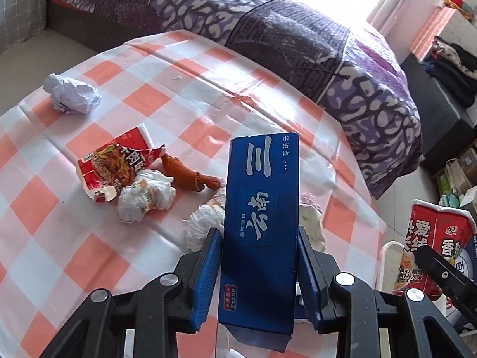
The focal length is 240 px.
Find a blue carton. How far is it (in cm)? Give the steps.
Position in the image: (258, 259)
Endpoints: (223, 237), (296, 242)
Apparent size = √((296 − 223)² + (242 − 237)²) = 73 px
Real size ≈ 3.5 cm
Distance = focal length × real size ÷ apparent size = 240 × 3.5 ÷ 73 = 11.5 cm
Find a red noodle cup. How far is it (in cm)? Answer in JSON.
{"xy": [114, 165], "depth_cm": 22.3}
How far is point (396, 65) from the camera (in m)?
0.615
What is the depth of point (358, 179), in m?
0.409
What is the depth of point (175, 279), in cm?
7.6
